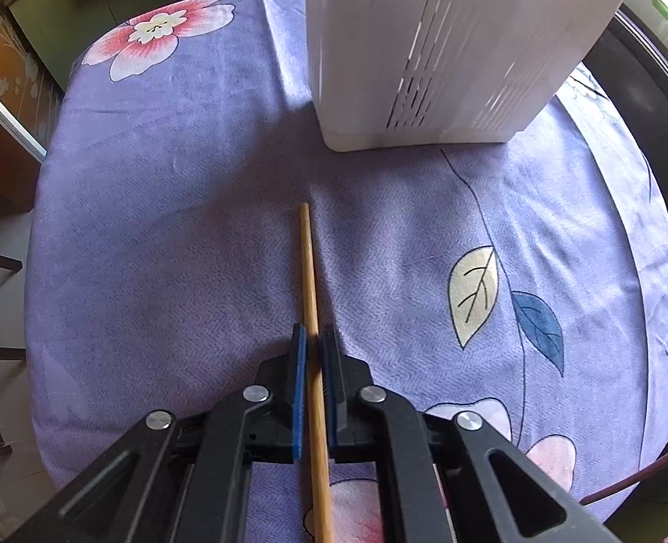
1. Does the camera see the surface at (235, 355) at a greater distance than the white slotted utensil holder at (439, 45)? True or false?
True.
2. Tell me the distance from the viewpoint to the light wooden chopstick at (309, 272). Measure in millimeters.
139 millimeters.
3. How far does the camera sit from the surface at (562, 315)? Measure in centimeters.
14.7 centimeters.
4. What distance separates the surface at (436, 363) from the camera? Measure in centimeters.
13.5 centimeters.
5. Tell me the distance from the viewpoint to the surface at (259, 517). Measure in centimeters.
10.8 centimeters.
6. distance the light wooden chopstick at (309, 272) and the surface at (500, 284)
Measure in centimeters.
10.0 centimeters.
